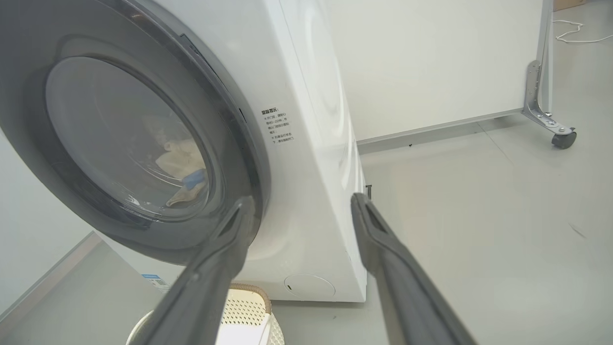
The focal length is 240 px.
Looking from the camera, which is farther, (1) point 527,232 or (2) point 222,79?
(1) point 527,232

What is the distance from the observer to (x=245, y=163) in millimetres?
309

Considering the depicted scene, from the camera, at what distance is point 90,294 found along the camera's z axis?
2.808ft

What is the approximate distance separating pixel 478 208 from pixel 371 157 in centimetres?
47.0

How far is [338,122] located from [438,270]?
0.417 m

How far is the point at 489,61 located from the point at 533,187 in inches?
16.79

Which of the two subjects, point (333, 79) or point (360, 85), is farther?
point (360, 85)

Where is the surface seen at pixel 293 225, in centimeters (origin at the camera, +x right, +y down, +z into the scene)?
(-2.3, 9.0, 40.9)

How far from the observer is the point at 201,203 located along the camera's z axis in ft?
1.485

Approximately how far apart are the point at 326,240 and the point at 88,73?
436 millimetres

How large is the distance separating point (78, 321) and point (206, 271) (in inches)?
44.56

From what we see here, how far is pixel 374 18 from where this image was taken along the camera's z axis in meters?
0.781

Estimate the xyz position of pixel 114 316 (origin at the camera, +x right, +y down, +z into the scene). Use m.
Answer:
(-0.629, 0.469, 0.735)

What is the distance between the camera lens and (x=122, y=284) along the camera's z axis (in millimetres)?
857

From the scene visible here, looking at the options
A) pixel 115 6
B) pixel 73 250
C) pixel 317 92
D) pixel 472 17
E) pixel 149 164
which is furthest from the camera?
pixel 73 250

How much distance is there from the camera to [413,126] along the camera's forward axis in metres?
0.952

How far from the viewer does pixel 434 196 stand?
0.758 m

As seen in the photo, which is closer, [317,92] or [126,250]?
[317,92]

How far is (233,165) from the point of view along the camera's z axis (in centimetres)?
32.1

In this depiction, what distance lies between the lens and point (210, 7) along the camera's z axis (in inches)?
10.02

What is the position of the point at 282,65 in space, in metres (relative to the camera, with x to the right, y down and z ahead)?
(-0.027, -0.117, 0.274)

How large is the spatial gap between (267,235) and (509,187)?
71.5 centimetres

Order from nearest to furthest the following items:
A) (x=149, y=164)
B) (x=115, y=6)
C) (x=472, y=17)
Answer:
(x=115, y=6) < (x=149, y=164) < (x=472, y=17)
